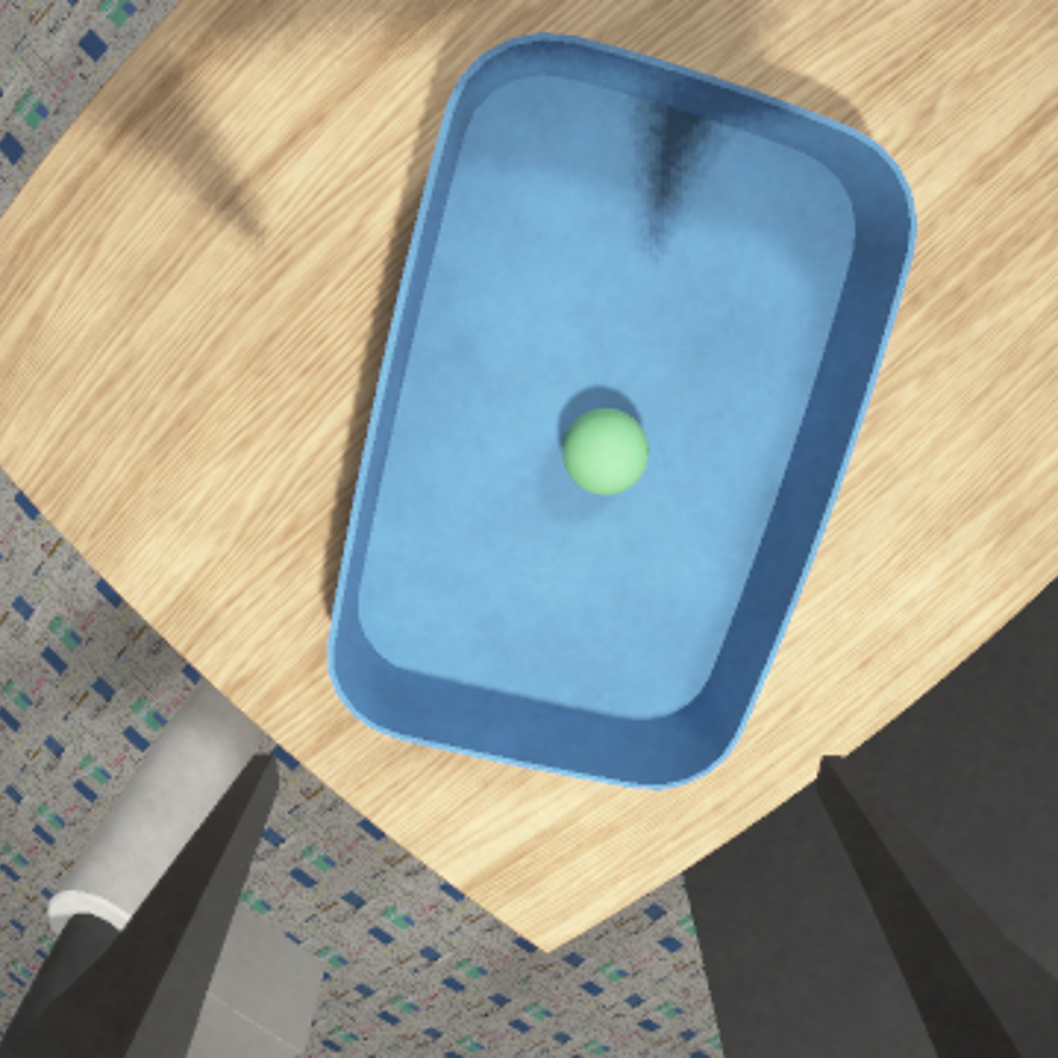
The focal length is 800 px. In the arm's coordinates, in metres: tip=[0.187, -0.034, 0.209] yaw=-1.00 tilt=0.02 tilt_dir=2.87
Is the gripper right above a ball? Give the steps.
Ball: at (603, 451)
Going straight down, the gripper lands at: (534, 461)
Offset right in the image ≈ 0.029 m
Offset up in the image ≈ 0.015 m
Image right, in the arm's axes = (cos(yaw), sin(yaw)) = (cos(-1.00), sin(-1.00)) = (0.540, -0.841)
Image up, in the arm's axes = (-sin(yaw), cos(yaw)) = (0.841, 0.540)
Move = offset right × image right + offset up × image up = 0.029 × (0.540, -0.841) + 0.015 × (0.841, 0.540) = (0.028, -0.016) m
Target = tip + move = (0.187, -0.034) + (0.028, -0.016) = (0.215, -0.050) m
Distance to move = √(0.028² + (-0.016)²) = 0.032 m
Lined up (within 0.02 m)? 0.032 ≥ 0.02, so no
